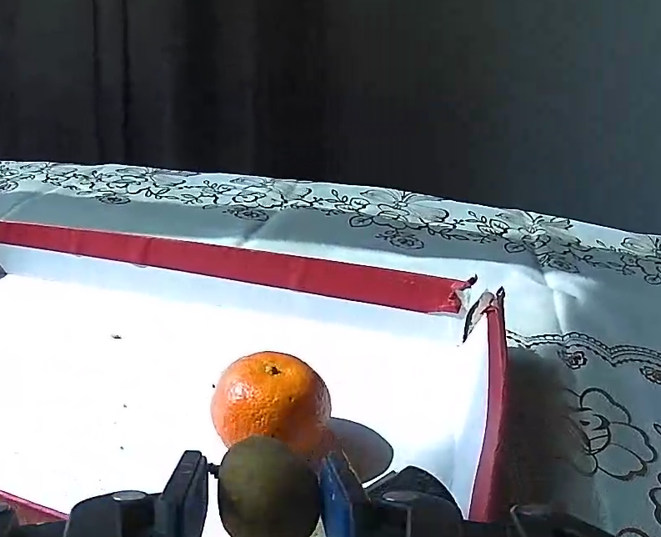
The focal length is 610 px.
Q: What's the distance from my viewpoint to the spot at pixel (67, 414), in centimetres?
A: 23.8
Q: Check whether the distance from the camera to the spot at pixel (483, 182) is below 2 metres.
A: yes
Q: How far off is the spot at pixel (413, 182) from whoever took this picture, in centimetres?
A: 124.5
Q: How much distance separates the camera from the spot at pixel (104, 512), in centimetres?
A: 8.5
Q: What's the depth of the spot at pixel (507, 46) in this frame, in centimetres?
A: 109.7
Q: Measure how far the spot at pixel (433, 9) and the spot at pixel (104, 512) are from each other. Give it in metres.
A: 1.196
